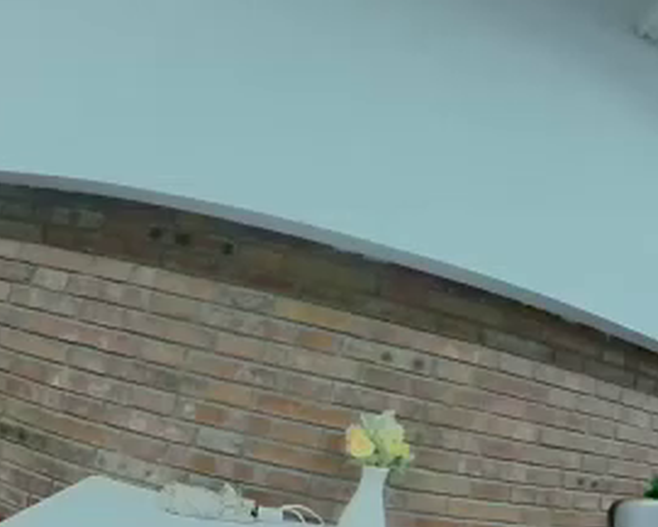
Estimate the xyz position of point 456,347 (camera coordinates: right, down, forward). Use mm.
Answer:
(331, 208, 898)

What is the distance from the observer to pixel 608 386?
35.96 inches

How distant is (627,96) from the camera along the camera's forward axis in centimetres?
105.1

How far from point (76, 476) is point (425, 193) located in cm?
108.4

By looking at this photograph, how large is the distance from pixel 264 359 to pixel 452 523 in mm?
649

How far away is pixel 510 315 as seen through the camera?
3.080 feet

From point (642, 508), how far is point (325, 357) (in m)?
0.749

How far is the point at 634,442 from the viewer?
2.854 ft

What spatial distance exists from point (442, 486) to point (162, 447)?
0.710 meters

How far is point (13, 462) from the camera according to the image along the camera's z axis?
69.8cm

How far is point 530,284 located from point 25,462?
52.99 inches

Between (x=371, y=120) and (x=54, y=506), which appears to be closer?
(x=54, y=506)

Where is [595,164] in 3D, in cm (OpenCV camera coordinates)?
(75.6, -32.8, 95.1)

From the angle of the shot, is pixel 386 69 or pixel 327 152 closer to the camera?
pixel 327 152

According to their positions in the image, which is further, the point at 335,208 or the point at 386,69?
the point at 386,69

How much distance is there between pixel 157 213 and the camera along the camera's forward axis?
0.925 meters

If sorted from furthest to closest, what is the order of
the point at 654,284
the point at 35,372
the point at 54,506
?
the point at 654,284 > the point at 35,372 > the point at 54,506

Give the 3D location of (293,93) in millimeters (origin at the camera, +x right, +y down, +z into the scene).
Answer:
(-85, -408, 895)

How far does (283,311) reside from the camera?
0.883m

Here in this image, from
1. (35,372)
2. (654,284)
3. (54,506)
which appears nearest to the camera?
(54,506)

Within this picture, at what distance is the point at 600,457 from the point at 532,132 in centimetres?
97.8

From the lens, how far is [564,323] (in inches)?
37.50

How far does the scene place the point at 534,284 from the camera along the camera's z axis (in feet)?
2.695
